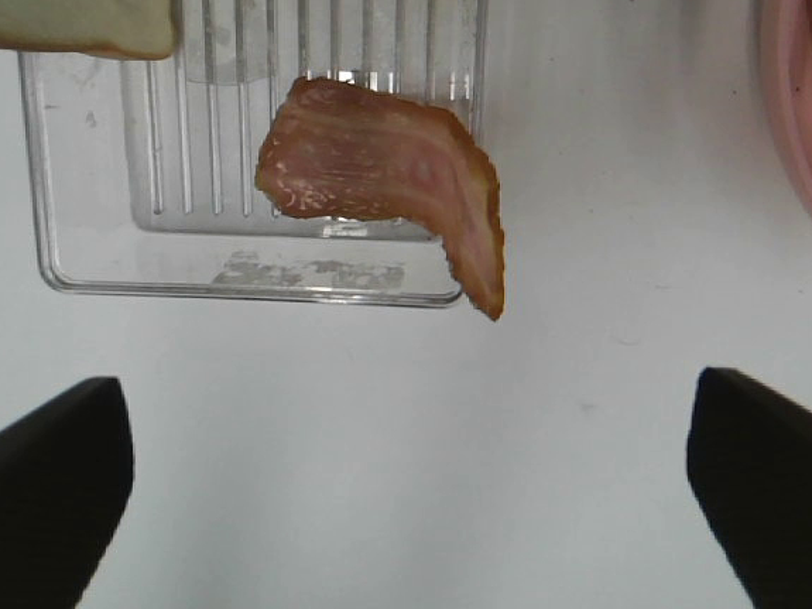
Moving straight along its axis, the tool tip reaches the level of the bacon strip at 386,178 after 14cm.
